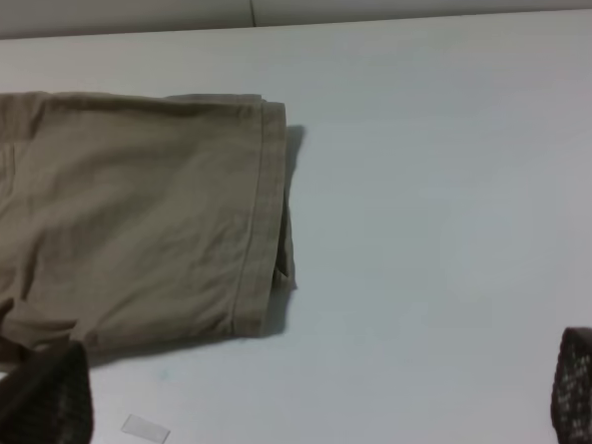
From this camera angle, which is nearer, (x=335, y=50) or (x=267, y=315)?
(x=267, y=315)

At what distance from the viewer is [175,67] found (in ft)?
2.120

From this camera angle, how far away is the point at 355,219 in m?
0.490

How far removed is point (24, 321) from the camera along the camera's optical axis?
15.99 inches

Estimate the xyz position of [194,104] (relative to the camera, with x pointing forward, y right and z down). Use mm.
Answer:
(548, -93, -108)

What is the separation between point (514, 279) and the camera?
0.441 meters

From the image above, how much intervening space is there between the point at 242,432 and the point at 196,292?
0.334ft

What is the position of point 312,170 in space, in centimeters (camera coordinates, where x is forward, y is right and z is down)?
(53.0, 1.5, -4.7)

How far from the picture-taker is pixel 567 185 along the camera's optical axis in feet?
1.635

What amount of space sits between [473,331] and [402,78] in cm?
29.7

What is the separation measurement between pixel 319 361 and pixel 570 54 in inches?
16.99

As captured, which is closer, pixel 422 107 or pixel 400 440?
pixel 400 440

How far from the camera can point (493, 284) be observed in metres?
0.439

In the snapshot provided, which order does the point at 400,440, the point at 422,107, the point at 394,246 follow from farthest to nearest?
the point at 422,107
the point at 394,246
the point at 400,440

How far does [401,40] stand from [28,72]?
16.00 inches

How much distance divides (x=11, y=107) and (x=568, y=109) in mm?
520

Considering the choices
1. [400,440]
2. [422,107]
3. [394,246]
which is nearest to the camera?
[400,440]

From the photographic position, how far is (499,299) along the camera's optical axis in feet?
1.412

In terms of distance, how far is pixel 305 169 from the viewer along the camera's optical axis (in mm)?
532

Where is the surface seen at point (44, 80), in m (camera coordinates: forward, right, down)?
(0.642, -0.267, -0.151)

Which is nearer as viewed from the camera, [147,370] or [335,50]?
[147,370]

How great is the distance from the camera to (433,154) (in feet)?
1.750

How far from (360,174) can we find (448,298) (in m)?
0.144
